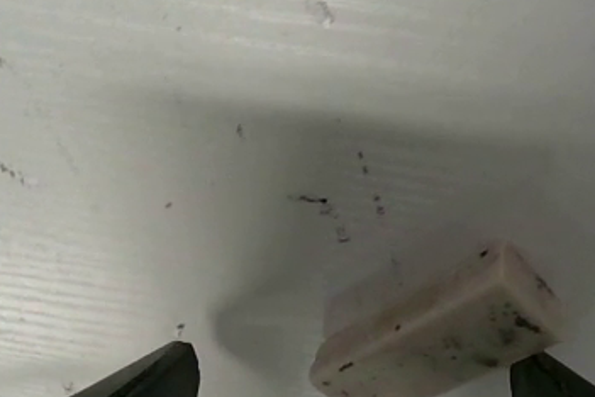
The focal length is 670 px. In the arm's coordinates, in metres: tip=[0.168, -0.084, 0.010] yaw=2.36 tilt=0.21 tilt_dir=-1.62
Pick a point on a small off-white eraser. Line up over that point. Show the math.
Small off-white eraser: at (489, 314)
Where the gripper would land: (353, 357)
Offset right in the image ≈ 0.028 m
Offset up in the image ≈ 0.023 m
Image right, in the arm's axes = (cos(yaw), sin(yaw)) = (cos(2.36), sin(2.36)) = (-0.710, 0.704)
Image up, in the arm's axes = (-sin(yaw), cos(yaw)) = (-0.704, -0.710)
Move = offset right × image right + offset up × image up = 0.028 × (-0.710, 0.704) + 0.023 × (-0.704, -0.710) = (-0.036, 0.003) m
Goal = tip + move = (0.168, -0.084) + (-0.036, 0.003) = (0.132, -0.081) m
Length of the move = √((-0.036)² + 0.003²) = 0.036 m
Already lined up (within 0.02 m)? 0.036 ≥ 0.02, so no
